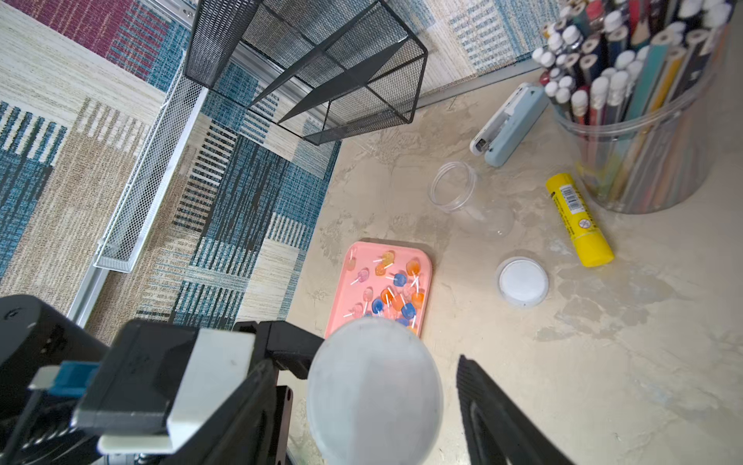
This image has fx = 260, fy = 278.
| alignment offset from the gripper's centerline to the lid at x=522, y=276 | Right: 18.4 cm / down: 9.8 cm. |
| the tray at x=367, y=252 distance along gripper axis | 39.0 cm. |
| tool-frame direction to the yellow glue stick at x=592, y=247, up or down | Down. |
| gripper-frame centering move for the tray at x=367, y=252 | Left: 0.2 cm / down: 18.6 cm. |
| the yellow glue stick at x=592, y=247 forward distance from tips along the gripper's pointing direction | 16.2 cm. |
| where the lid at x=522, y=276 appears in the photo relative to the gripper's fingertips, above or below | Above. |
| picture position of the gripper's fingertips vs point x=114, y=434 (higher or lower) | Higher. |
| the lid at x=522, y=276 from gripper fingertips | 28.6 cm. |
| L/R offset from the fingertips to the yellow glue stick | Right: 22.0 cm. |
